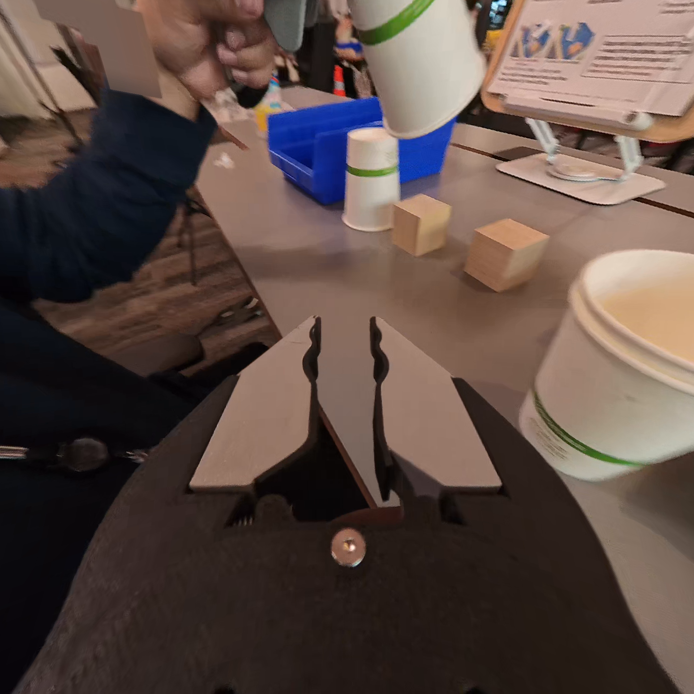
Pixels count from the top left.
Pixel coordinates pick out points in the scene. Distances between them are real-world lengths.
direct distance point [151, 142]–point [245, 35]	12cm.
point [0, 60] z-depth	395cm.
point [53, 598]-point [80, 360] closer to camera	Point [53, 598].
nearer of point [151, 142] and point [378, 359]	Point [378, 359].
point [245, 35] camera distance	22cm.
